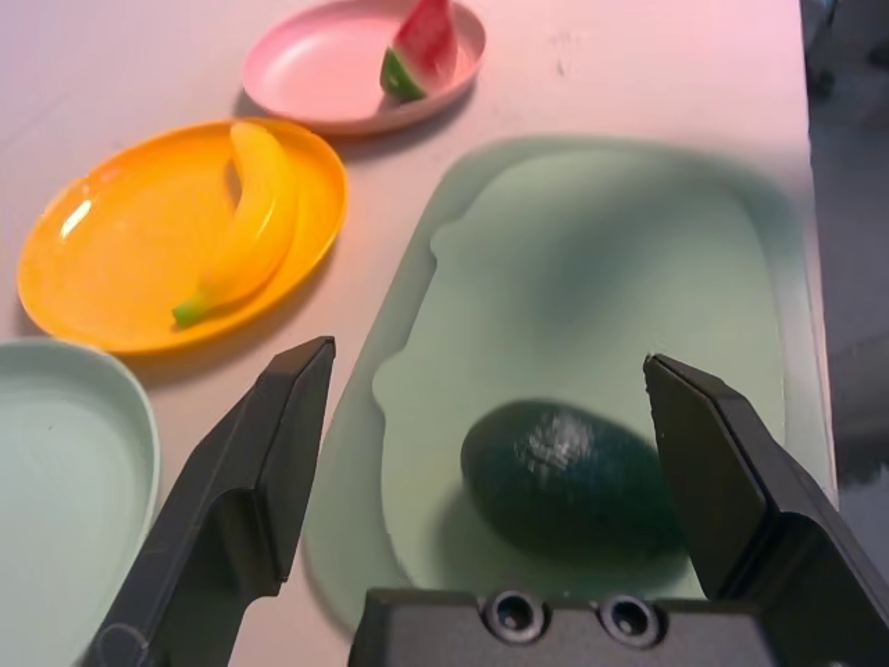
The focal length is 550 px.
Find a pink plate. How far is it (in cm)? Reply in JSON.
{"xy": [313, 68], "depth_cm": 44.6}
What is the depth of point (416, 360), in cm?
27.8
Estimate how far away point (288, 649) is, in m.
0.21
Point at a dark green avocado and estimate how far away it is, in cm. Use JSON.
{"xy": [560, 478], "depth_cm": 18.0}
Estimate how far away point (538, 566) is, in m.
0.21
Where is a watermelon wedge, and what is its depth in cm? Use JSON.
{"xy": [421, 54], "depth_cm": 39.1}
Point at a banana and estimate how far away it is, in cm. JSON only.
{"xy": [247, 253], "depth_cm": 30.6}
